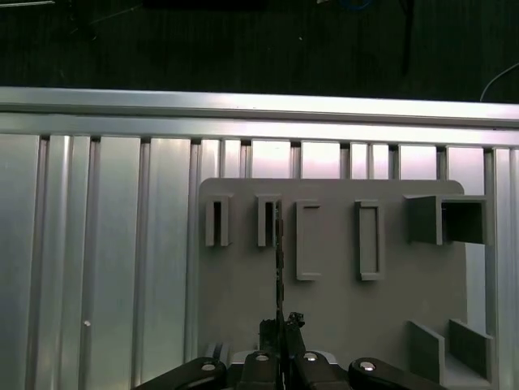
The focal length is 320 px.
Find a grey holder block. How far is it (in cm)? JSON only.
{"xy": [370, 223], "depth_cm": 23.8}
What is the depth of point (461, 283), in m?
0.247
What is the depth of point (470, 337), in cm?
22.1
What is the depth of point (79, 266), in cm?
24.6
